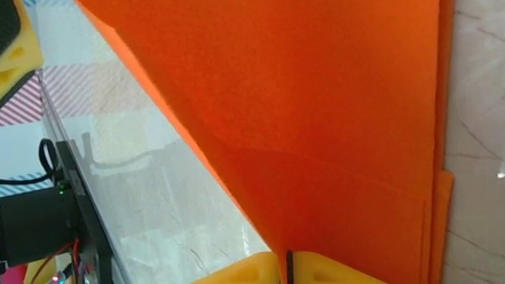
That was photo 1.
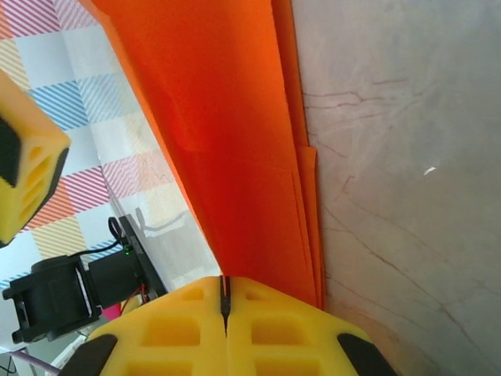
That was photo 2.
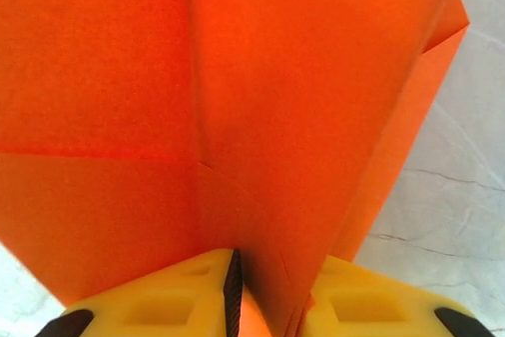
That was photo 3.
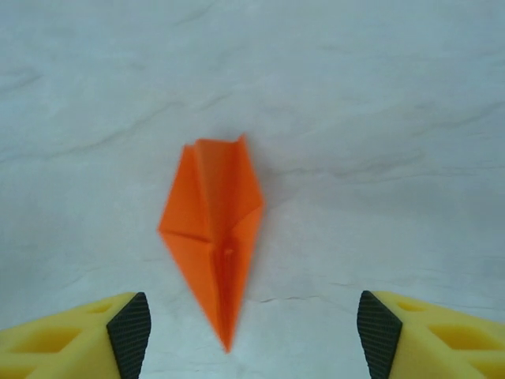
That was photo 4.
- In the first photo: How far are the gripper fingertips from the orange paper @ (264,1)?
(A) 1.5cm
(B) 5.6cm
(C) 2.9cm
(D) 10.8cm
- (B)
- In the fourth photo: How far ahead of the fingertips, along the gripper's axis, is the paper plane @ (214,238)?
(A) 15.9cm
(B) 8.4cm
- (A)
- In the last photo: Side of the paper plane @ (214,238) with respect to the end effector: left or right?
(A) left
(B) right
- (A)
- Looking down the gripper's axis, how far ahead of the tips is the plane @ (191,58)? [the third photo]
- 1.1cm
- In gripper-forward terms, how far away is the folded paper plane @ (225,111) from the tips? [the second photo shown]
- 1.4cm
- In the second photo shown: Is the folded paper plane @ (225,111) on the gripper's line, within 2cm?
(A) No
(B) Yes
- (A)
